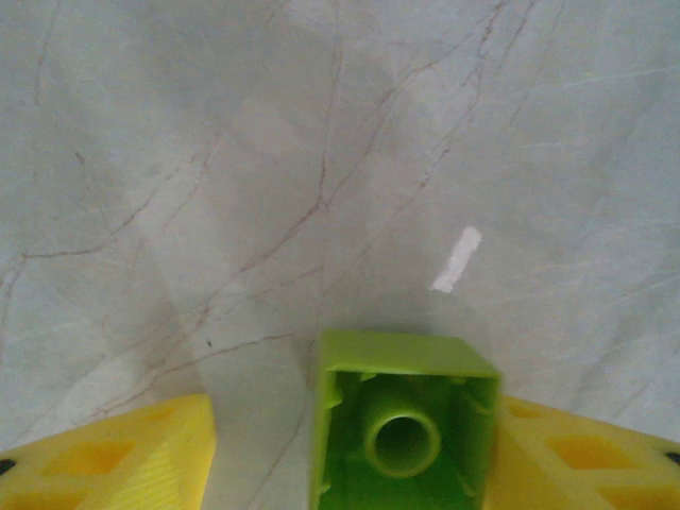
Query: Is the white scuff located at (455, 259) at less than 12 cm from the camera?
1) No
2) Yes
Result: 2
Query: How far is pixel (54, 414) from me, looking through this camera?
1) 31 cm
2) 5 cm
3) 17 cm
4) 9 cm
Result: 4
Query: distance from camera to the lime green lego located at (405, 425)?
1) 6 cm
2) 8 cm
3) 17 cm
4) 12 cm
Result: 2
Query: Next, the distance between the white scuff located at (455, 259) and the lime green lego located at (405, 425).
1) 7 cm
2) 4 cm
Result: 2
